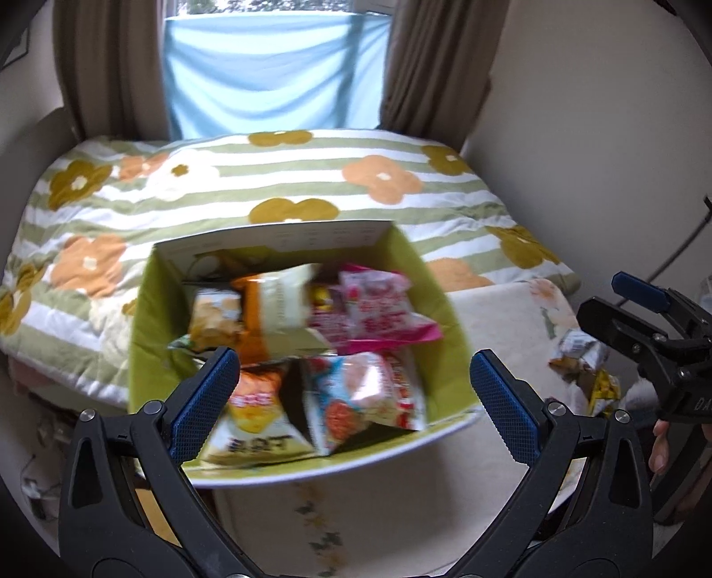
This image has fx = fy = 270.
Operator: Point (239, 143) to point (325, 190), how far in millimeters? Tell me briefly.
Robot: 462 mm or so.
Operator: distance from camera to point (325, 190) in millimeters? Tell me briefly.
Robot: About 902 mm from the camera.
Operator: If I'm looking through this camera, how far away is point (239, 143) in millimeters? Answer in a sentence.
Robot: I'd say 974 mm.
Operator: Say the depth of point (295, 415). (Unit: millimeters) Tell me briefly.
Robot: About 259 mm from the camera.
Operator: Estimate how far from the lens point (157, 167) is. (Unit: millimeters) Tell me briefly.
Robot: Close to 820 mm.
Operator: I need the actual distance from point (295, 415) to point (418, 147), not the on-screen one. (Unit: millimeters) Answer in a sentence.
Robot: It comes to 1259 mm.
